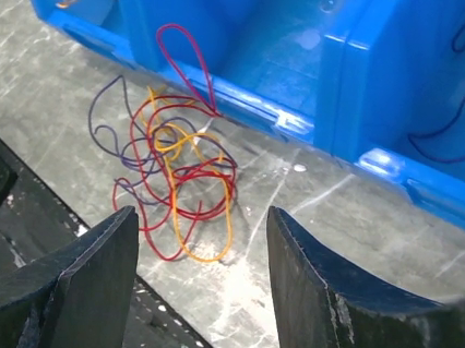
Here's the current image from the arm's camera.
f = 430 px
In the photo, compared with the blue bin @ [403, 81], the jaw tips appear lower.
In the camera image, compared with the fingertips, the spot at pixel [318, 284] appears lower.
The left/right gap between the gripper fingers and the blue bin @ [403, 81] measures 10.4 cm right.
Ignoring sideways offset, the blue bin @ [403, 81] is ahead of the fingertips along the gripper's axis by 9.9 cm.
